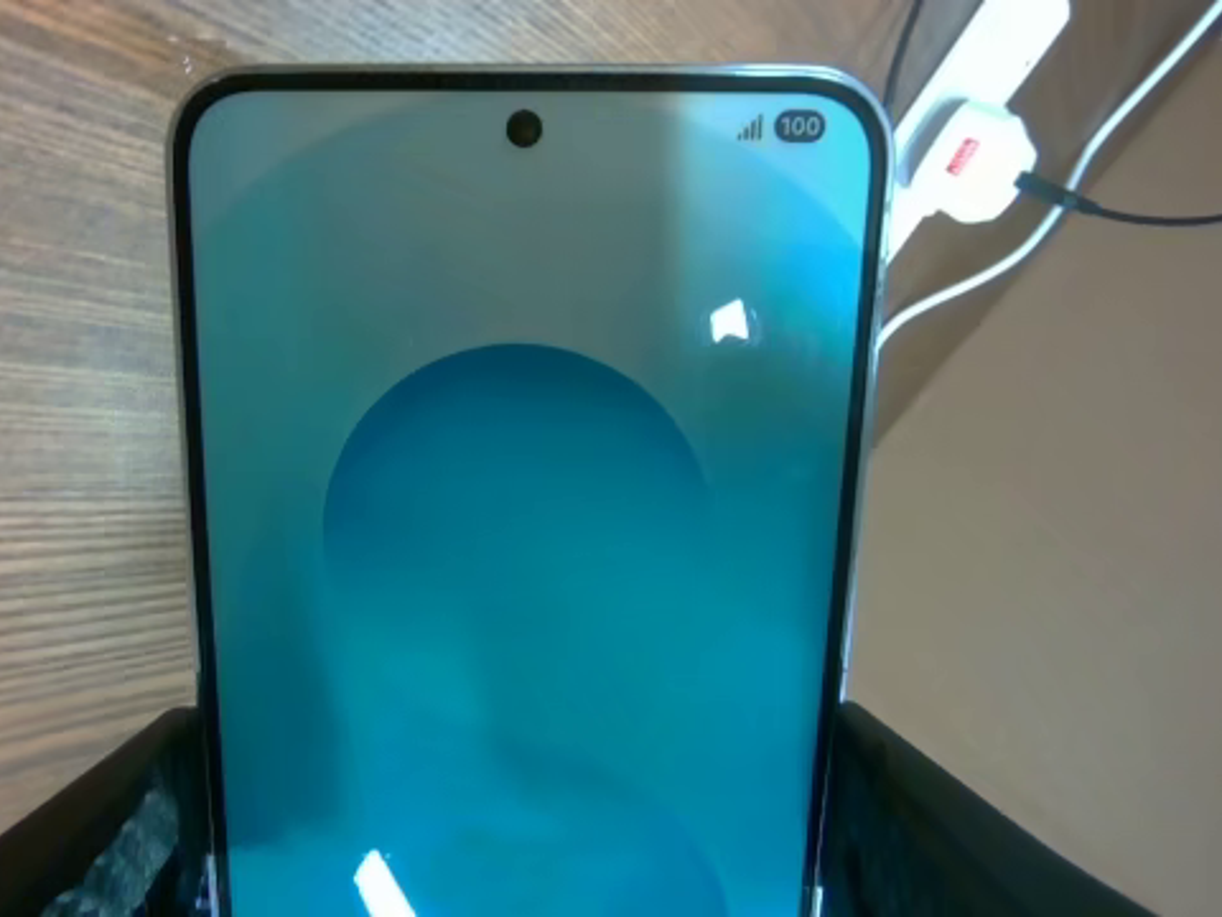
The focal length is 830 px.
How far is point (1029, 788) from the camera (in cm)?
75.4
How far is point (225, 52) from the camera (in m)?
0.188
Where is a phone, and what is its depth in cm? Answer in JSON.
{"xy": [525, 268], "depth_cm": 7.7}
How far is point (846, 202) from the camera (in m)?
0.076
